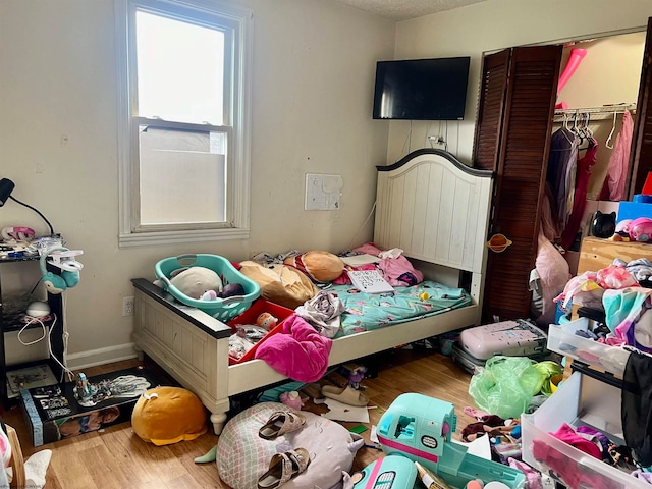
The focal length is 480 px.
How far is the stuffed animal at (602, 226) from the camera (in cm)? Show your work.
Edge pixels: (599, 210), (599, 238)
True size ≈ 12.0 cm
Size in pixels = 238 - 210 = 28 px
Depth = focal length * true size / size in pixels = 480 * 12.0 / 28 = 205.7 cm
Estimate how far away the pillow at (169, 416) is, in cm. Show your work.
Edge pixels: (131, 417), (207, 417)
True size ≈ 34.8 cm
Size in pixels = 207 - 131 = 76 px
Depth = focal length * true size / size in pixels = 480 * 34.8 / 76 = 219.8 cm
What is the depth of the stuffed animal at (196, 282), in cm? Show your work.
Edge pixels: (172, 284), (219, 277)
True size ≈ 27.8 cm
Size in pixels = sqrt((219 - 172)^2 + (284 - 277)^2) = 48 px
Depth = focal length * true size / size in pixels = 480 * 27.8 / 48 = 278.0 cm
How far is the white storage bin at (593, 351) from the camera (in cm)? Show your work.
Edge pixels: (549, 327), (627, 358)
True size ≈ 29.9 cm
Size in pixels = sqrt((627 - 549)^2 + (358 - 327)^2) = 84 px
Depth = focal length * true size / size in pixels = 480 * 29.9 / 84 = 170.9 cm
